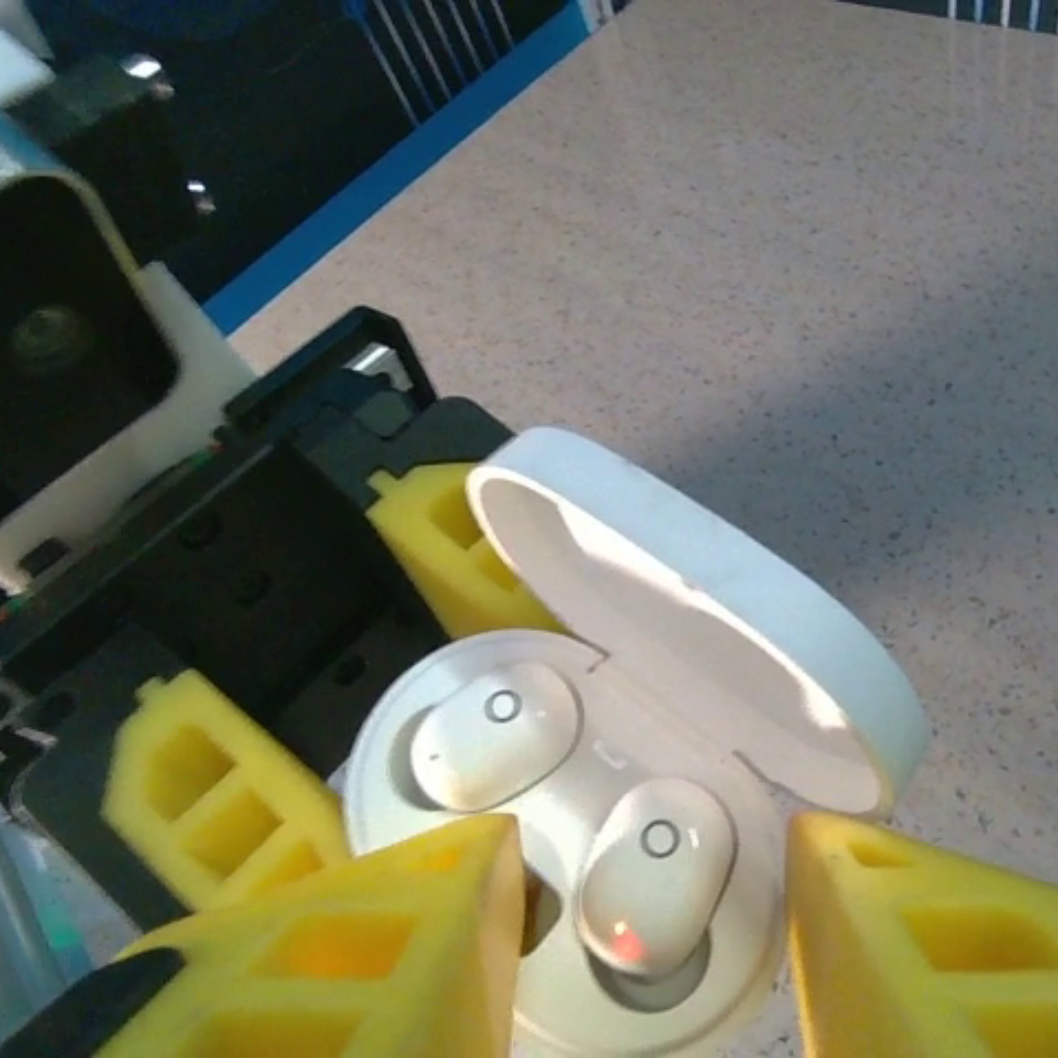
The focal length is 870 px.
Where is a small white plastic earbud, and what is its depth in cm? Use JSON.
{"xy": [501, 732], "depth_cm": 10.4}
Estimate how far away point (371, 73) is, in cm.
64.8
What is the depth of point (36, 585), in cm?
12.8
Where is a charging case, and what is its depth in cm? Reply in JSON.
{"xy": [717, 671], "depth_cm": 11.1}
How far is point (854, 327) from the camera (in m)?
0.43
